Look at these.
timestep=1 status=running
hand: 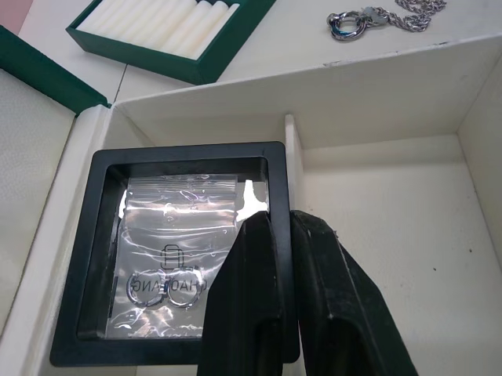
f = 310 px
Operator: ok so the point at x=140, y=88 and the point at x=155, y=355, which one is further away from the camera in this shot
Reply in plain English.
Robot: The point at x=140, y=88 sits farther back.
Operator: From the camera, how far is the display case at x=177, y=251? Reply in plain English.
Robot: Around 97 millimetres.
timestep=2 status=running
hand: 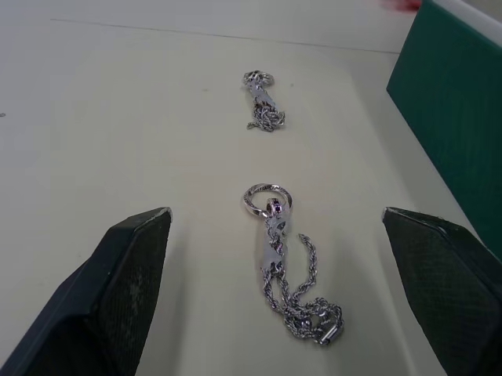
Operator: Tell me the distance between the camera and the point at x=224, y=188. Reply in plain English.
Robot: About 139 millimetres.
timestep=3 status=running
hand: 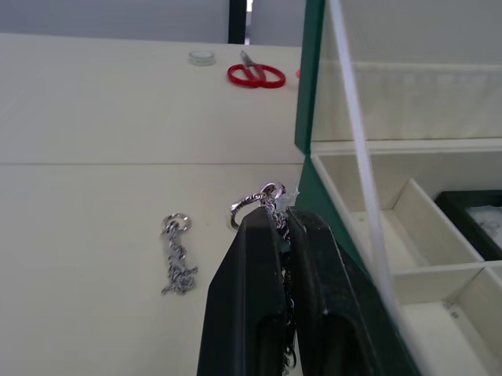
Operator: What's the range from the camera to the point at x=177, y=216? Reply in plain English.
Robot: 239 millimetres.
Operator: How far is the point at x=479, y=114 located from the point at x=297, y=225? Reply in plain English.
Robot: I'd say 245 millimetres.
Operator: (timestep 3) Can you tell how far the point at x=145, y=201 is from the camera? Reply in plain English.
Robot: Close to 250 millimetres.
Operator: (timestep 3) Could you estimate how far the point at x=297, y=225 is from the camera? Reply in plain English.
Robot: The point at x=297, y=225 sits about 80 millimetres away.
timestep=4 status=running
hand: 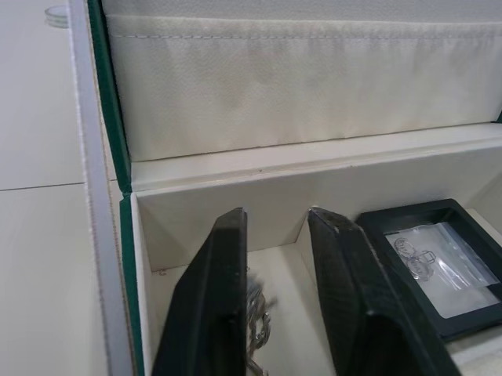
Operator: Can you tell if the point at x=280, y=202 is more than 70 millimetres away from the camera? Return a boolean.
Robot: true
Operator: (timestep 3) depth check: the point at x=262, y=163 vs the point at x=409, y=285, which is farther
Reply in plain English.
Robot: Probably the point at x=262, y=163.
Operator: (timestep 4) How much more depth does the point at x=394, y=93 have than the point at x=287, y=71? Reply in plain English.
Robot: By about 23 millimetres.
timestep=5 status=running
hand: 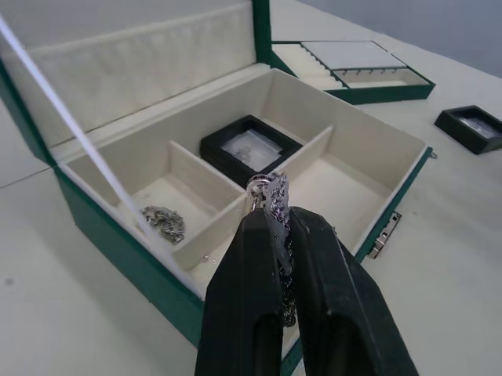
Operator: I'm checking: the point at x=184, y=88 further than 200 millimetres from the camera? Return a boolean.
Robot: true
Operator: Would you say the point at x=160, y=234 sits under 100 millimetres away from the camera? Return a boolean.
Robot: false
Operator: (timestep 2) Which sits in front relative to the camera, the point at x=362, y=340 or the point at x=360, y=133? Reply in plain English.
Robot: The point at x=362, y=340, it seems.
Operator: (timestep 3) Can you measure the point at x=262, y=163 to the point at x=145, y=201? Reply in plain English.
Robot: About 114 millimetres.
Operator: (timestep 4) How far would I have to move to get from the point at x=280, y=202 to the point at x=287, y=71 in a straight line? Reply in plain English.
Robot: I get 59 millimetres.
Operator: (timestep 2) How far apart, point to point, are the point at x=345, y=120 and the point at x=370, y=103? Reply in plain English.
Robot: Best guess: 31 millimetres.
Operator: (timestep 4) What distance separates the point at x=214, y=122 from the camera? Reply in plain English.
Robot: Around 139 millimetres.
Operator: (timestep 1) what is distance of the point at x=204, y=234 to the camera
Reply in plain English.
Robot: Approximately 99 millimetres.
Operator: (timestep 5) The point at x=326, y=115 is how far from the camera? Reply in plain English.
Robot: Maybe 285 millimetres.
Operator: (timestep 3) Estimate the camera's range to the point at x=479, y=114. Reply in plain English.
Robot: 244 millimetres.
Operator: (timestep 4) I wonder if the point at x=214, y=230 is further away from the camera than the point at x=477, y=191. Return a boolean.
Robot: false
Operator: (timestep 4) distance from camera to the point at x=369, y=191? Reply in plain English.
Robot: That's 159 millimetres.
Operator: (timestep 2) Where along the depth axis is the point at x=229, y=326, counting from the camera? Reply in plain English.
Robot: The point at x=229, y=326 sits about 97 millimetres away.
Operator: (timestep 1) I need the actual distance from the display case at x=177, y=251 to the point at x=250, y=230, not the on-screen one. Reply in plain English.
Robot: Looks like 29 millimetres.
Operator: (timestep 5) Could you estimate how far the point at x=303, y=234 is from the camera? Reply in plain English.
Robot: Maybe 77 millimetres.
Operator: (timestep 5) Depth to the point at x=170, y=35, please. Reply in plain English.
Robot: I'd say 240 millimetres.
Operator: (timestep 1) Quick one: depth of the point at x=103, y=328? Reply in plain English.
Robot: Somewhere near 91 millimetres.
